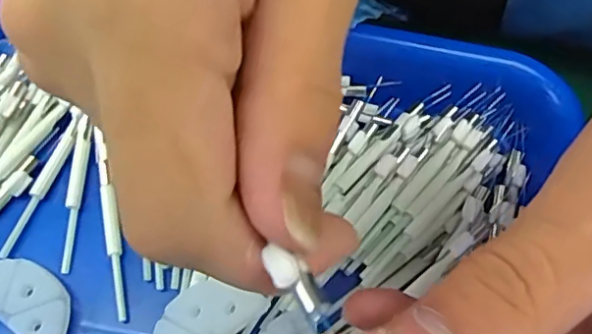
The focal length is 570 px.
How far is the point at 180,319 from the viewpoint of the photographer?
6.98 inches

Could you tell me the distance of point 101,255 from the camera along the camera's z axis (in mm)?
195

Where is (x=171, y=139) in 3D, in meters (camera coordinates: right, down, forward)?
(-0.021, -0.005, 0.096)

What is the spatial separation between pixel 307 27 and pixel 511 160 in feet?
0.409

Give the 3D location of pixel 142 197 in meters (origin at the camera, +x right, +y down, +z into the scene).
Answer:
(-0.026, 0.005, 0.098)

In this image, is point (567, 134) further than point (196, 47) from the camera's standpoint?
Yes

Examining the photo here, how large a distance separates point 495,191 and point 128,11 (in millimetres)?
147

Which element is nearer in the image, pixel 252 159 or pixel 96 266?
pixel 252 159

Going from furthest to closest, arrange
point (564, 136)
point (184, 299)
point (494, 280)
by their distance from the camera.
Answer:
point (564, 136) > point (184, 299) > point (494, 280)

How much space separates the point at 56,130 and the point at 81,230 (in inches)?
1.58

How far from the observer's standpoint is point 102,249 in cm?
19.5

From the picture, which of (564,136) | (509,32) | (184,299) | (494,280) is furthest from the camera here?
(509,32)

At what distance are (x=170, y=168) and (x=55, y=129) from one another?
134 mm

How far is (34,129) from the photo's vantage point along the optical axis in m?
0.211

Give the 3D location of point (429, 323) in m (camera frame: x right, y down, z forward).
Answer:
(0.022, 0.026, 0.093)

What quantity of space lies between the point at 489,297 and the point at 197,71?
0.062 meters

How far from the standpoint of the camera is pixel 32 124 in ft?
0.695

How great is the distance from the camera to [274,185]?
10.1 centimetres

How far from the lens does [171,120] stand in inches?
3.79

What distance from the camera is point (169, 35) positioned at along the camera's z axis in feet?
0.315

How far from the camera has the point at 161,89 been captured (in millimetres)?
96
